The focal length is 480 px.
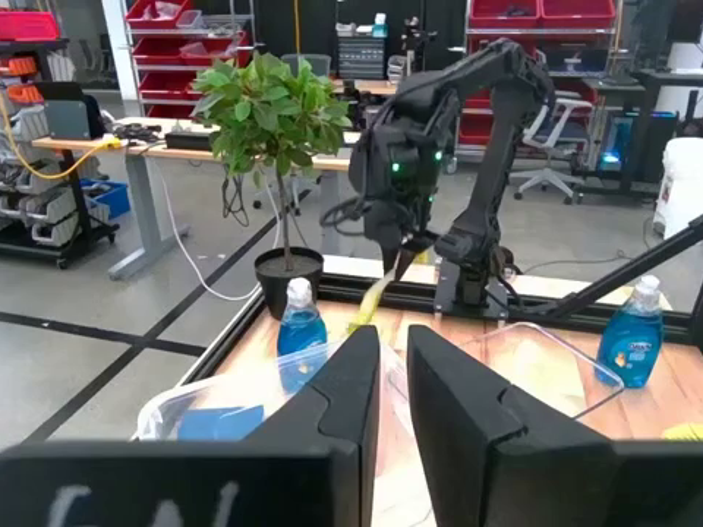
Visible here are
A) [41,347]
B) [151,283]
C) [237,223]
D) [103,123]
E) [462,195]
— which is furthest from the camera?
[462,195]

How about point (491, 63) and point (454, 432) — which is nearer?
point (454, 432)

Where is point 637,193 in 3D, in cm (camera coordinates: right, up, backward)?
(226.2, 54.9, -371.9)

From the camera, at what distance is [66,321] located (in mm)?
2356

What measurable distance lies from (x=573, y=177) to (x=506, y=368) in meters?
3.685

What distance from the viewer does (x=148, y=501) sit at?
35mm

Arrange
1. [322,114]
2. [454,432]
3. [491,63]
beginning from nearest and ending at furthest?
1. [454,432]
2. [491,63]
3. [322,114]

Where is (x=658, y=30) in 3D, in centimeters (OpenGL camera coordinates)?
(229.1, 174.5, -351.6)

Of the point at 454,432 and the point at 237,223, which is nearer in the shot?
the point at 454,432

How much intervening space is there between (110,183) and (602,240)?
3.497 meters

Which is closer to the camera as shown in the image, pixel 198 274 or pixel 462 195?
pixel 198 274

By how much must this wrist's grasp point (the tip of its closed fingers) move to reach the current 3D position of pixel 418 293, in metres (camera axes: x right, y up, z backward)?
(0.113, -0.035, -0.768)

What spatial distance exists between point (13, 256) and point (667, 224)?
422.4 cm

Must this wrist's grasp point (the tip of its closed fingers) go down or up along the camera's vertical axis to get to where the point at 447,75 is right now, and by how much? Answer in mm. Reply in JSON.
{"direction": "up", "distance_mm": 247}

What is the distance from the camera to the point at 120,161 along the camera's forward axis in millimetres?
3815

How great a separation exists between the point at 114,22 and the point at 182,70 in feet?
3.058

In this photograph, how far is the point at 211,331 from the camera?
7.459ft

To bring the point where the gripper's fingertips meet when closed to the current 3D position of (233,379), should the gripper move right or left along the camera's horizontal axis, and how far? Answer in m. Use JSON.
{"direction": "left", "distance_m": 0.128}

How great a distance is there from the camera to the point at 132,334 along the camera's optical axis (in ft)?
7.381

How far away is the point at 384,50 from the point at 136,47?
2.550m

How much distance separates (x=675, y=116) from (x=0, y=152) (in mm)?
4444

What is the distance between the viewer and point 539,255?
116.61 inches

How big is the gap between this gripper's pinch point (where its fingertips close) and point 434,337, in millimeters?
15

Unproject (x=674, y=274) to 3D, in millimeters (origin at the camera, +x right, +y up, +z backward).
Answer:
(1836, -63, -2669)

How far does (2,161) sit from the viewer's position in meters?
2.617

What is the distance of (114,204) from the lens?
3.435 meters

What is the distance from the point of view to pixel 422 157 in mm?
571
